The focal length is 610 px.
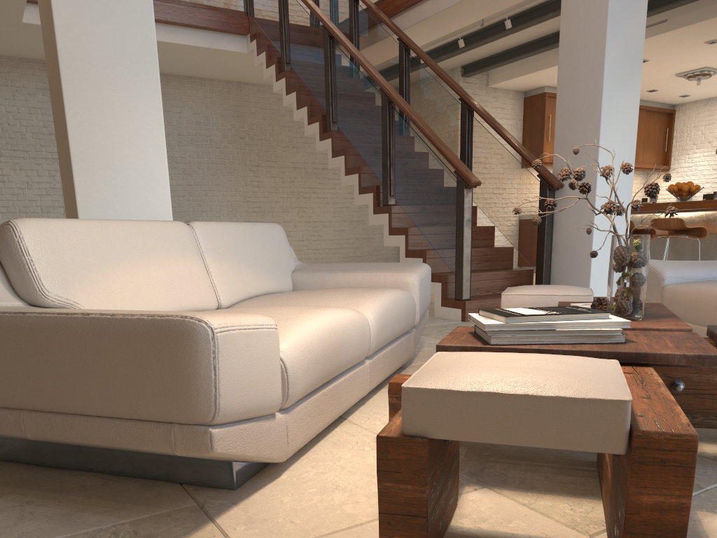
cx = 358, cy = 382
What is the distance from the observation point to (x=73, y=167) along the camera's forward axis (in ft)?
9.36

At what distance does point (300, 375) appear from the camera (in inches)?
69.6

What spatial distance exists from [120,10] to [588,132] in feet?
11.3

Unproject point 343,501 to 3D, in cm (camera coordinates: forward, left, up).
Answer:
(161, 4, -31)

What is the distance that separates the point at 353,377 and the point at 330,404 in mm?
253

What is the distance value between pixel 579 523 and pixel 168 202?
8.36 feet

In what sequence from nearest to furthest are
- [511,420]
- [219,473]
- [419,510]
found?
[511,420] < [419,510] < [219,473]

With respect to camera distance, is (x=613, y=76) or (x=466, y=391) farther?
(x=613, y=76)

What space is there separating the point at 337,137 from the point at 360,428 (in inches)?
183

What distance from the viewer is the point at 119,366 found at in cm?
141

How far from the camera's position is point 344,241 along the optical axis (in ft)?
33.6

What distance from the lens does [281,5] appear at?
259 inches

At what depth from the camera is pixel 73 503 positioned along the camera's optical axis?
1.64 metres

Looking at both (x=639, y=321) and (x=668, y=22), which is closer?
(x=639, y=321)

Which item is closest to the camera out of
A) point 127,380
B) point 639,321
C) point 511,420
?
point 511,420

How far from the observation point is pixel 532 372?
3.79 feet

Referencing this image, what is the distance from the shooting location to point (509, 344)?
164cm

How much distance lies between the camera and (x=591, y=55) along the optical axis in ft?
15.1

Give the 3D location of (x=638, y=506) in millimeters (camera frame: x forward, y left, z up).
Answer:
(1050, -482, -213)

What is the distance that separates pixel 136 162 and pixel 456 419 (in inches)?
99.6

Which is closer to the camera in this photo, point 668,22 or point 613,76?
point 613,76

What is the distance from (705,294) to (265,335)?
2158 mm

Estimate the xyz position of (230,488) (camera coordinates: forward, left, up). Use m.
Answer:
(1.70, 0.36, -0.29)
